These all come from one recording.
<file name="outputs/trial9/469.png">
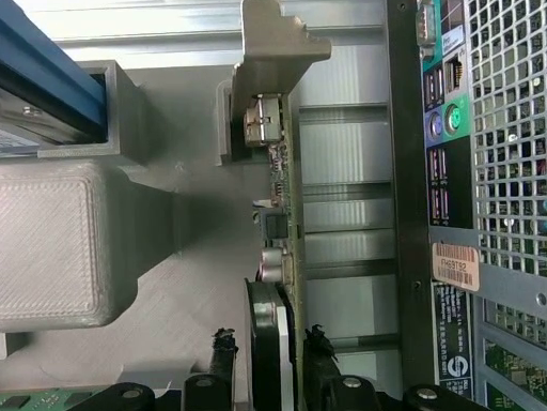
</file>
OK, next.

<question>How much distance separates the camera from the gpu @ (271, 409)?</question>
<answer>130 mm.</answer>
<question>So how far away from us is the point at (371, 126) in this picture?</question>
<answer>220 mm.</answer>
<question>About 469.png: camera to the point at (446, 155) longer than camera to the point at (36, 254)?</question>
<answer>Yes.</answer>
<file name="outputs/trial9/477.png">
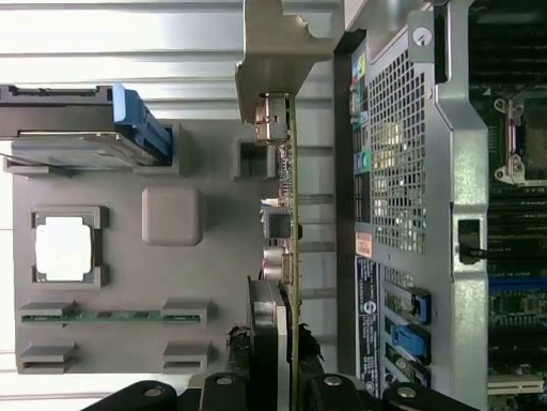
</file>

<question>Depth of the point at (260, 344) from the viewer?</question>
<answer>130 mm.</answer>
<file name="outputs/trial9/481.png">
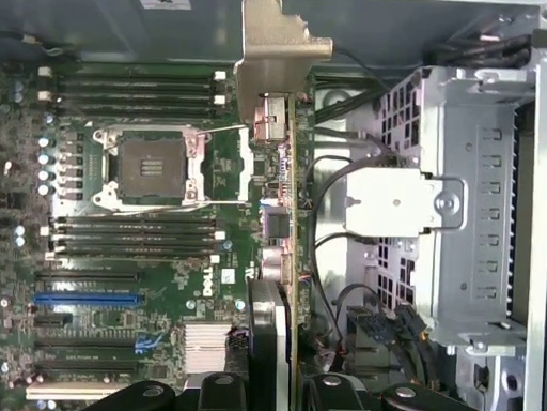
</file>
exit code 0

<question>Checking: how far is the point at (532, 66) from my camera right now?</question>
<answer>259 mm.</answer>
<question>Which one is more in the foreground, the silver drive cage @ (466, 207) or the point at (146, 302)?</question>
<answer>The silver drive cage @ (466, 207).</answer>
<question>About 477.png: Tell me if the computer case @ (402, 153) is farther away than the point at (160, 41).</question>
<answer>No.</answer>
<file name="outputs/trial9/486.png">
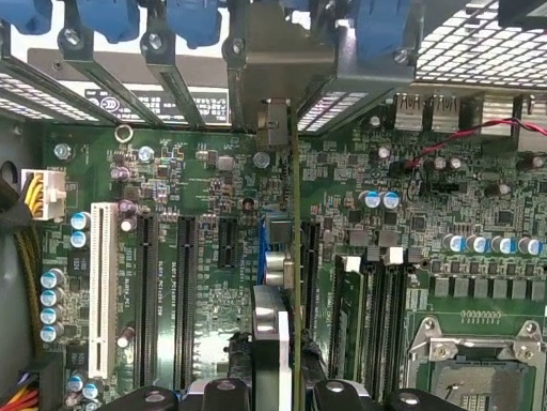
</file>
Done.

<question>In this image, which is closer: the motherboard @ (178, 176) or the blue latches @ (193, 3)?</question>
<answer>The blue latches.</answer>
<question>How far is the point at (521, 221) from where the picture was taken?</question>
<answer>227 mm.</answer>
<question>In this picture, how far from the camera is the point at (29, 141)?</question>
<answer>203 mm.</answer>
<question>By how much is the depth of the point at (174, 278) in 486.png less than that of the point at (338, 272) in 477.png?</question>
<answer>129 mm.</answer>
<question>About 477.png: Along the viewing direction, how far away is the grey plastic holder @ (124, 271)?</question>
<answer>335 mm.</answer>
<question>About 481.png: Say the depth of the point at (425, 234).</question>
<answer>309 mm.</answer>
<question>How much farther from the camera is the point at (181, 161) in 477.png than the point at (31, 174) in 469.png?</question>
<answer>245 mm.</answer>
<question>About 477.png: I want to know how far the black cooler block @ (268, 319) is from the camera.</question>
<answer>133 mm.</answer>
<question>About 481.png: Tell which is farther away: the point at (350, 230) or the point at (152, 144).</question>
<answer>The point at (152, 144).</answer>
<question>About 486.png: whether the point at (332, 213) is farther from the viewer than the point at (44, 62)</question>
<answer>Yes.</answer>
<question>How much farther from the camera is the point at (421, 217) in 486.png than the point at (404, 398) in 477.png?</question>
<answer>124 mm.</answer>
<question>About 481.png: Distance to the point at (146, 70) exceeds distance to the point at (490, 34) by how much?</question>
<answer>64 mm.</answer>
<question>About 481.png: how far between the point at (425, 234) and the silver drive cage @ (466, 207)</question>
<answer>35 mm.</answer>
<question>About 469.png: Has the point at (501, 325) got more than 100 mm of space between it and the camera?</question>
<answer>Yes.</answer>
